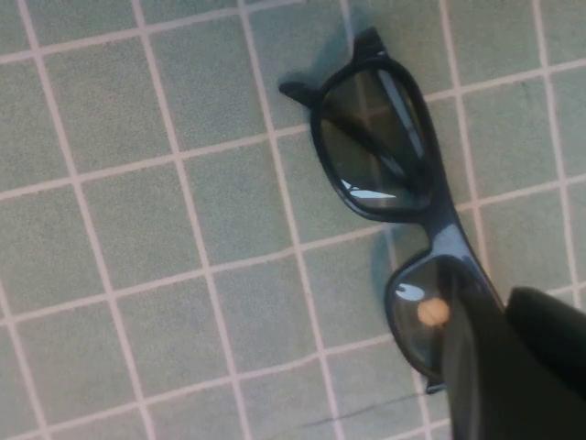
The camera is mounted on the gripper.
Question: So how far away from us is pixel (220,283) in this picture? I need it in mm. No need to be exact. Leave out the unit.
Answer: 252

Question: How far is pixel (220,283) located from pixel (73,190)? I need it in mm. No need to be exact. Leave out the unit.
Answer: 74

Question: Please determine how far apart pixel (155,164) and pixel (351,293) are. I need it in mm. No need to be exact. Leave out the unit.
Answer: 107

Question: Is pixel (45,138) at less than 500 millimetres from the camera? True or false?
Answer: True

Question: How far does the camera sit from pixel (59,232)? I need it in mm. No need to be exact. Leave out the unit.
Answer: 239

Question: What depth does the camera see pixel (351,293) at? I need it in mm. No need to be exact. Leave out the unit.
Answer: 264

Question: How far away from the viewer does pixel (73,190) sit? I need it in mm. No need to be exact. Leave out the unit.
Answer: 237

Question: Estimate the distance between the camera and pixel (233,380). I need it in mm. No need to be exact. Leave out the unit.
Answer: 262

